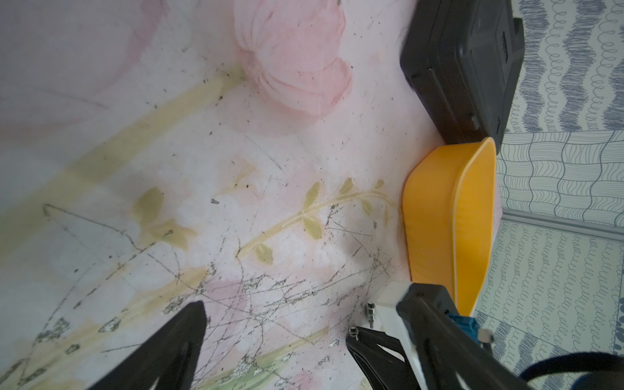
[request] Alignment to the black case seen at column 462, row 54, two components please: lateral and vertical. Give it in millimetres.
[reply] 144 mm right and 102 mm up
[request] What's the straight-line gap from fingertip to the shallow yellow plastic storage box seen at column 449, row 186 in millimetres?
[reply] 213 mm
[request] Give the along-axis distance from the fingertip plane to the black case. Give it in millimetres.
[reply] 173 mm
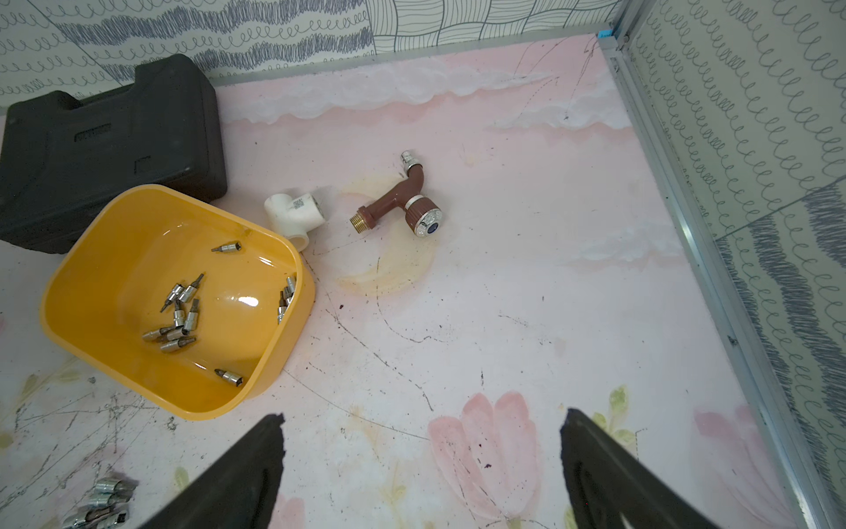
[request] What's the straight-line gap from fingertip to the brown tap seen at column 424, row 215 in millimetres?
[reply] 245 mm
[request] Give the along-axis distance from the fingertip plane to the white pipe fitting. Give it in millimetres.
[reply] 254 mm
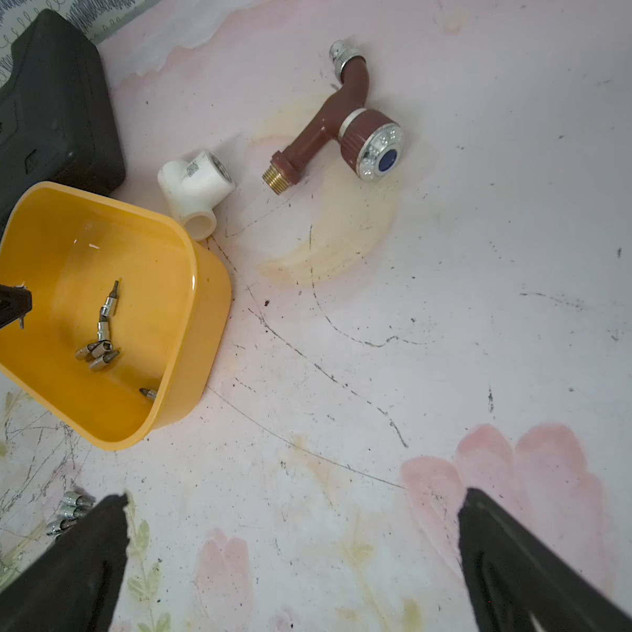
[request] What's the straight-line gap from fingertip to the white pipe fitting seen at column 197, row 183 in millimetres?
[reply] 252 mm
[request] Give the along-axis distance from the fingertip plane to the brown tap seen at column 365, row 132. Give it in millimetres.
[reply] 190 mm
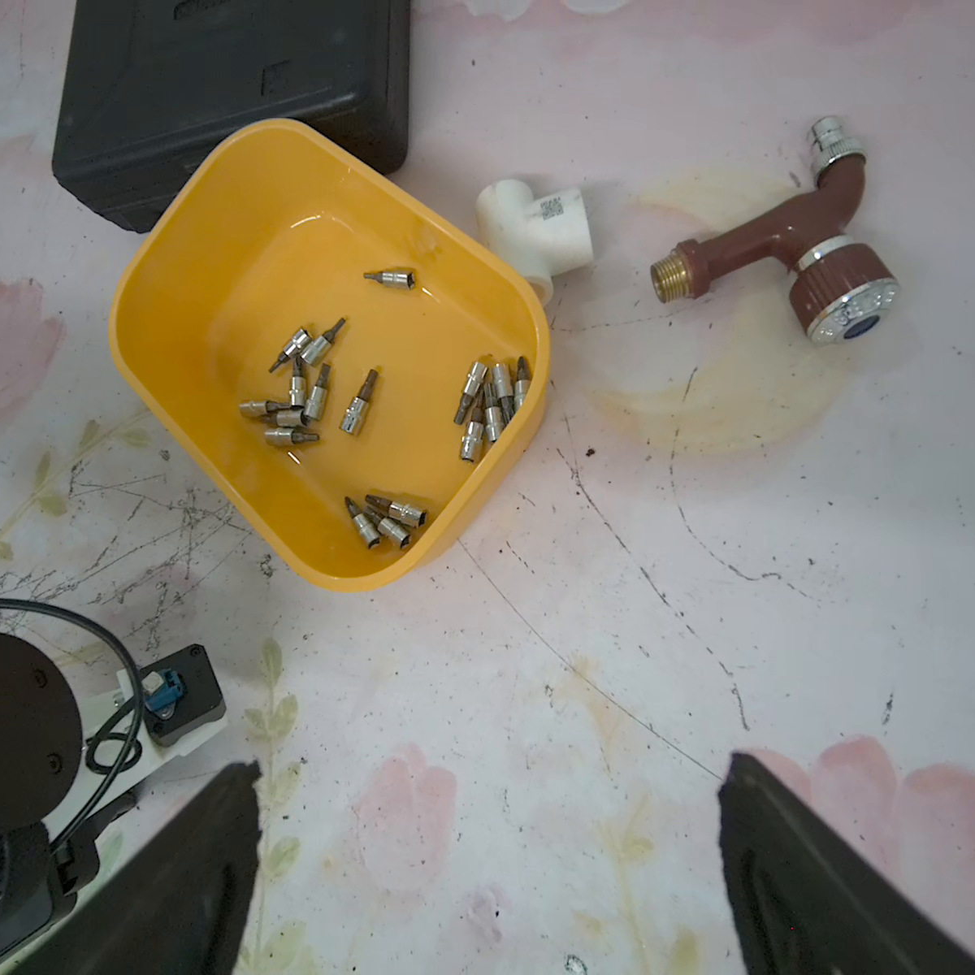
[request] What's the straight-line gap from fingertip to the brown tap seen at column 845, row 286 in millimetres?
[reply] 246 mm
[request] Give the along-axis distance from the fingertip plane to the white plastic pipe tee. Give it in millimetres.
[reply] 243 mm
